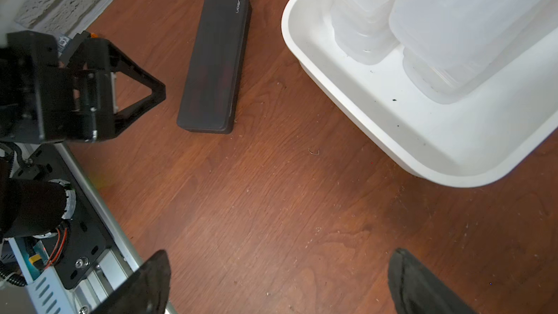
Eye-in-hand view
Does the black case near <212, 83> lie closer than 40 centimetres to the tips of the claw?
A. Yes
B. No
A.
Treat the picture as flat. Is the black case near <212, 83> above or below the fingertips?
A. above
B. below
A.
